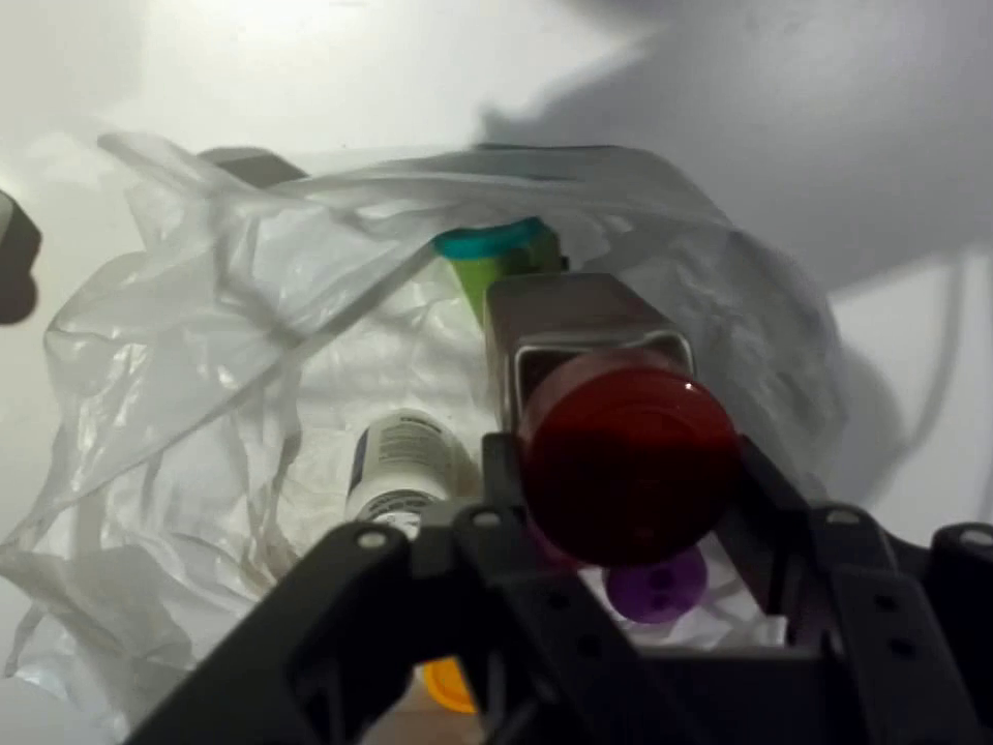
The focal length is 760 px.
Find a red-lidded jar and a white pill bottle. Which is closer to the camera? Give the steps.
Red-lidded jar: at (627, 430), depth ≈ 14.5 cm
White pill bottle: at (407, 453), depth ≈ 31.7 cm
Compare the depths: 14.5 < 31.7
Closer to the camera: red-lidded jar
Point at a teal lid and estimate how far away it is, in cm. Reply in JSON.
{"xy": [503, 239], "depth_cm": 27.3}
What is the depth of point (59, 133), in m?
0.295
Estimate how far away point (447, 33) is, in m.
0.288
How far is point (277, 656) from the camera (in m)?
0.092
